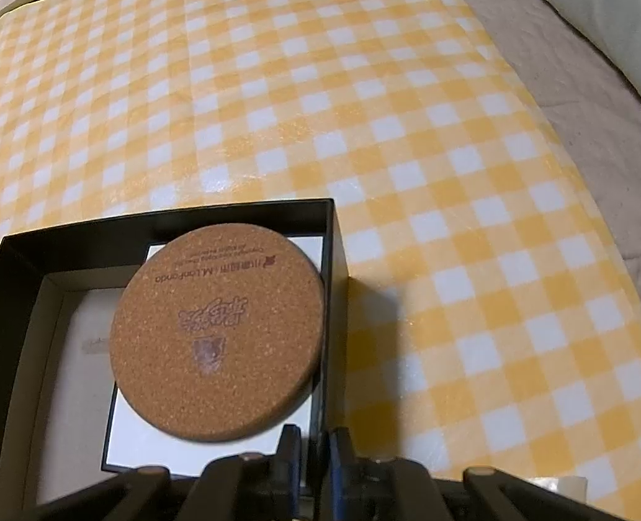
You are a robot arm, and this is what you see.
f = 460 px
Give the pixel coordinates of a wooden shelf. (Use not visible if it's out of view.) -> not visible
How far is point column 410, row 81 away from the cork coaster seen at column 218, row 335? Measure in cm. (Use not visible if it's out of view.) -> Somewhere around 23 cm.
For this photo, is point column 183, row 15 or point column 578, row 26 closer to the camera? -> Point column 578, row 26 is nearer.
